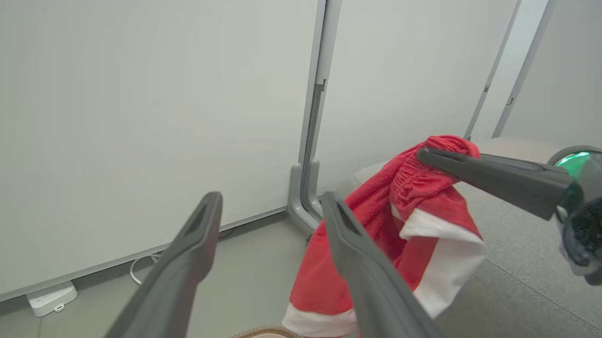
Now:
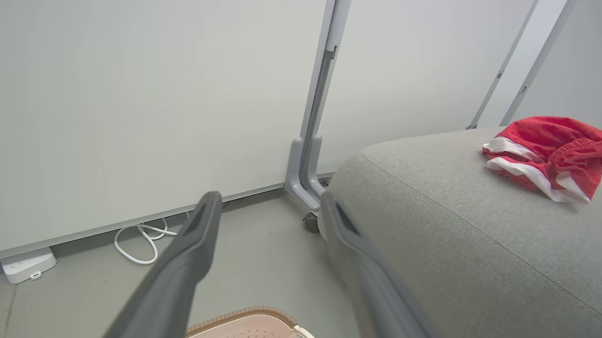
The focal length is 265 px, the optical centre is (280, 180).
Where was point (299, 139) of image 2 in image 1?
[298, 165]
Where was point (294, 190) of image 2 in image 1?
[296, 212]
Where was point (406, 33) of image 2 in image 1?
[389, 60]
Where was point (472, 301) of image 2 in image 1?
[461, 310]
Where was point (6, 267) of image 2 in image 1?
[32, 301]
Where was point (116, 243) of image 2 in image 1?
[131, 273]
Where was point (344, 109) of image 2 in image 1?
[337, 134]
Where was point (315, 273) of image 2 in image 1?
hidden
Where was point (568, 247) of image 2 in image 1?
[543, 255]
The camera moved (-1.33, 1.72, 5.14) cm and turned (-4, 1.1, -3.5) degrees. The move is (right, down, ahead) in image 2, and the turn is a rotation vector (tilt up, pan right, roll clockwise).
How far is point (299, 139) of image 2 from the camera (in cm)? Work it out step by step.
Same point in image 1: (298, 165)
Lens distortion: small
Without the rotation = (298, 165) rotated by (4, -1.1, 3.5) degrees = (294, 147)
Parallax in y = 147 - 139 = 8 px, too small to triangulate
Depth ~ 81.4 cm
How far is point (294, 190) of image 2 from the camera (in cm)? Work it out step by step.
Same point in image 1: (296, 212)
Lens distortion: small
Without the rotation = (296, 212) rotated by (4, -1.1, 3.5) degrees = (289, 194)
Parallax in x = 289 - 294 = -5 px, too small to triangulate
Depth ~ 87.7 cm
